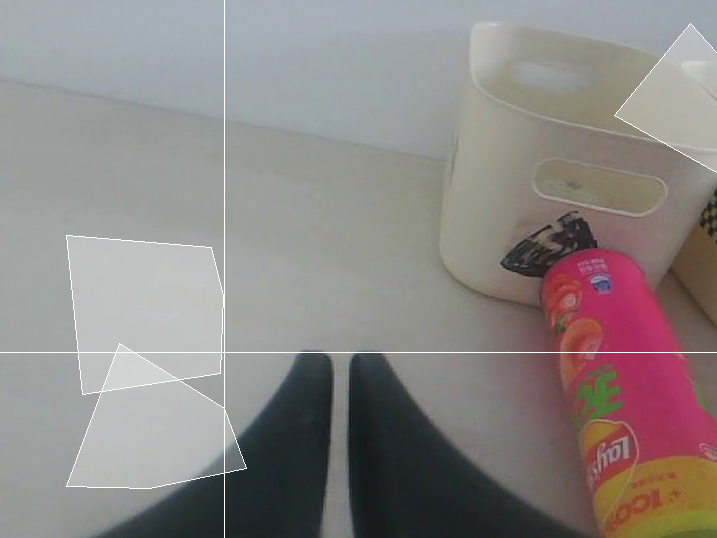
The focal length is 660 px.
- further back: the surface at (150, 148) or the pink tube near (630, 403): The surface at (150, 148)
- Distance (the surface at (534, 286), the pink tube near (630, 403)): 14.7 centimeters
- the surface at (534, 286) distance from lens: 46.3 centimeters
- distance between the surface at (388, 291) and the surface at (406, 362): 7.1 centimeters
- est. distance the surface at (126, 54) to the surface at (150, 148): 12.1 centimeters
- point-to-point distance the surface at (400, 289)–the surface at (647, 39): 33.9 centimeters
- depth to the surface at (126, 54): 63.9 centimeters
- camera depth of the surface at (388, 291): 46.7 centimeters
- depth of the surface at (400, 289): 47.2 centimeters
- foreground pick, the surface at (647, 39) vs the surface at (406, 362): The surface at (406, 362)
